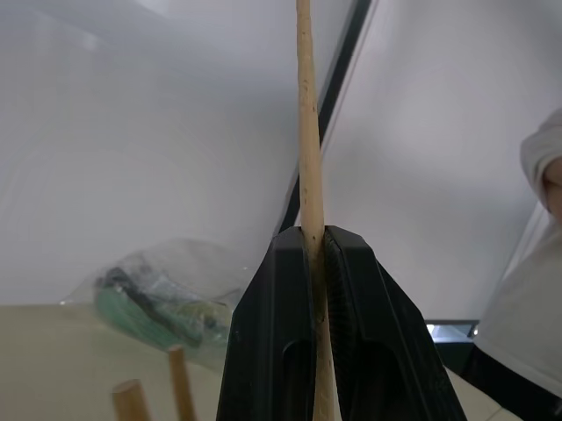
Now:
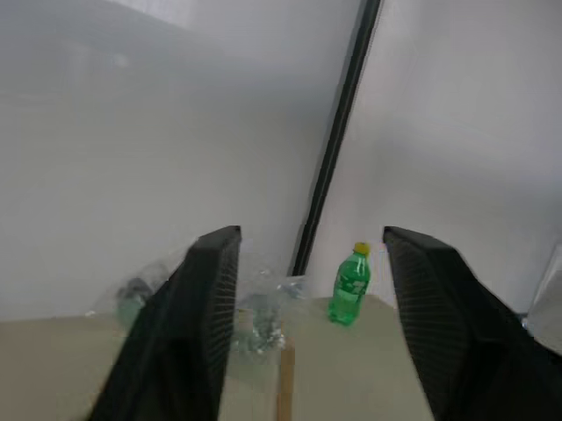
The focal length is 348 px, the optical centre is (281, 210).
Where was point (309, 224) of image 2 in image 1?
[287, 223]
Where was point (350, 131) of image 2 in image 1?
[332, 133]
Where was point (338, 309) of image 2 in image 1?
hidden
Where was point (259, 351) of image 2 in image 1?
hidden
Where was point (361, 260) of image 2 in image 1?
hidden
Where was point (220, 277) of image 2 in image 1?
on the gripper
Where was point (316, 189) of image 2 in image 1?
[295, 188]
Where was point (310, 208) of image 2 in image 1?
[288, 206]
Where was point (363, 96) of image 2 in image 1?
[346, 100]
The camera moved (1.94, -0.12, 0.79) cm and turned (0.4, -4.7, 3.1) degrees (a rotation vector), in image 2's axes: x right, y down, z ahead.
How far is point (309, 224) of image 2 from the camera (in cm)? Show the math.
Same point in image 1: (287, 223)
Lens distortion: small
With the camera's turn undone = (287, 223) rotated by (-0.4, 4.7, -3.1) degrees = (316, 224)
Shift in x = 316 - 309 = 7 px, too small to triangulate
Estimated depth ~ 94.8 cm
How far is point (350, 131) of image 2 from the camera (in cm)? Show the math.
Same point in image 1: (332, 133)
Lens distortion: small
With the camera's turn undone = (332, 133) rotated by (-0.4, 4.7, -3.1) degrees = (357, 131)
Shift in x = 357 - 350 = 7 px, too small to triangulate
Estimated depth ~ 95.6 cm
